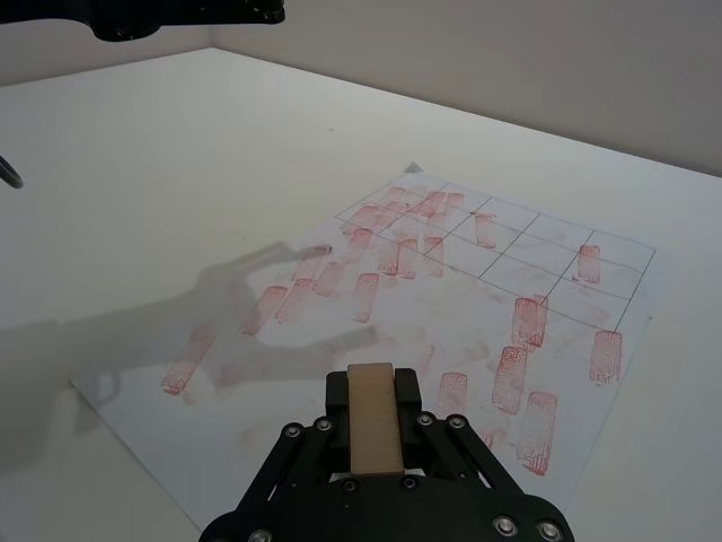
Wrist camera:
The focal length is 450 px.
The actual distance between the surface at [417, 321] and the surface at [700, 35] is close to 31.6cm.
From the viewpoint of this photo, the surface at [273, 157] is 40.8cm away.
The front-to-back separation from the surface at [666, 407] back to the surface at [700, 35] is 13.2cm.
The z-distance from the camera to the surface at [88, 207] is 34.4cm.
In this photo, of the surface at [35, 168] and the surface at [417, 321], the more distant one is the surface at [35, 168].
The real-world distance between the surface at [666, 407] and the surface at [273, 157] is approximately 34.4cm.
